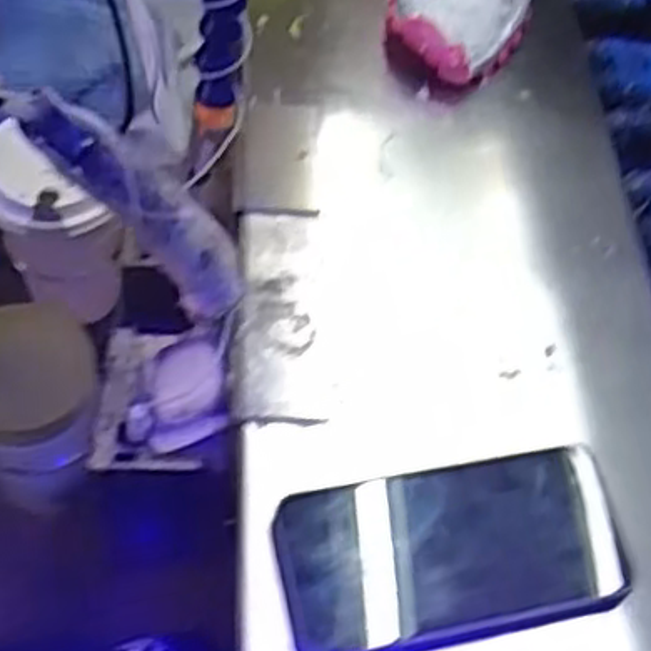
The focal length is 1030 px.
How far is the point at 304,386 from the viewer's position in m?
0.533

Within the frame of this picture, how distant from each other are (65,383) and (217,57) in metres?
0.204

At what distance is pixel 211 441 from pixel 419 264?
154mm

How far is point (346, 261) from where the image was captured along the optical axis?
0.583 m

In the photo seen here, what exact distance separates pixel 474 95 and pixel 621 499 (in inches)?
11.68

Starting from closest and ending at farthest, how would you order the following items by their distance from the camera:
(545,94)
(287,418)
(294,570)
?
(294,570)
(287,418)
(545,94)

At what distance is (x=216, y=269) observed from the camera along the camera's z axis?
522mm

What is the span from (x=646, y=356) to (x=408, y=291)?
140 mm

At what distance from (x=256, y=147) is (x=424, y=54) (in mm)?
131

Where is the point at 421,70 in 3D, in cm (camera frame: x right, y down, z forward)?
(6.4, -17.0, 67.6)

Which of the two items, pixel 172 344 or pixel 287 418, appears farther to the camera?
pixel 172 344

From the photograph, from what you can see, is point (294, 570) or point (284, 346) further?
point (284, 346)

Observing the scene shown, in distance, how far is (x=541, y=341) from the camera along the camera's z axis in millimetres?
573

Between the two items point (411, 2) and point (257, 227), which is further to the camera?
point (411, 2)

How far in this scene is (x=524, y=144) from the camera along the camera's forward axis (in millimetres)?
664

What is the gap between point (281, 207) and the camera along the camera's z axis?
601mm

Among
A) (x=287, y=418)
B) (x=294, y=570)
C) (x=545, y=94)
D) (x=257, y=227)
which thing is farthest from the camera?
(x=545, y=94)

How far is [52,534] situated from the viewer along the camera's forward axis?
1233mm

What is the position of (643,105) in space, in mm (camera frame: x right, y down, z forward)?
(240, -166, 756)

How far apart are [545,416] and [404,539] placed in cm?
11.6

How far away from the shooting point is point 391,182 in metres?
0.626

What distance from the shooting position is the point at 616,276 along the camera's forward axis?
1.993 ft

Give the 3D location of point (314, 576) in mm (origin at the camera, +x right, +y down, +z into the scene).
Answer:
(-4, 112, 470)
